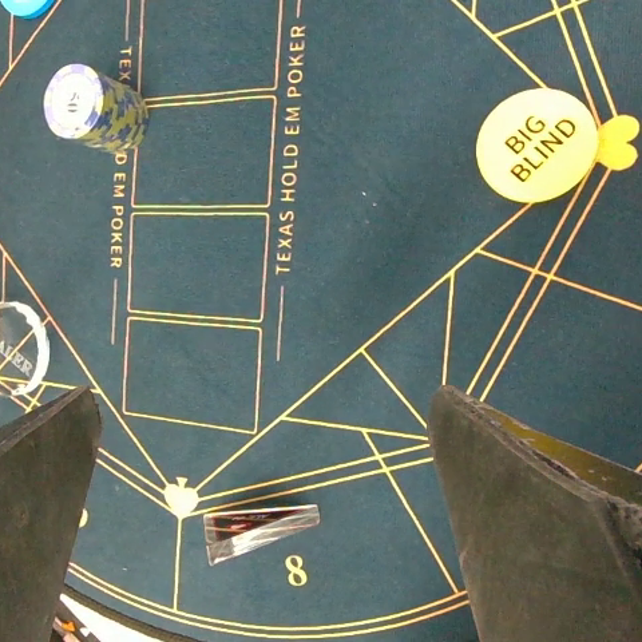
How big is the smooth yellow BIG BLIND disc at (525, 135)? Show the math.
Actual size: about 5.1 cm
Edge pixels: (496, 106), (576, 185)
Apparent size = sqrt((576 - 496)^2 + (185 - 106)^2) = 112 px
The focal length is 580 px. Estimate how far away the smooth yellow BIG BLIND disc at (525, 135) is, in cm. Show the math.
Depth = focal length * actual size / apparent size = 580 * 5.1 / 112 = 26.4 cm
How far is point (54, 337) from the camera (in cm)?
37.6
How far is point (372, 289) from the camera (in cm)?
29.7
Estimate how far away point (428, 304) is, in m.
0.29
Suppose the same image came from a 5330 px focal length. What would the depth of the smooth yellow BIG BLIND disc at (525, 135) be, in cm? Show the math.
Depth = focal length * actual size / apparent size = 5330 * 5.1 / 112 = 242.7 cm
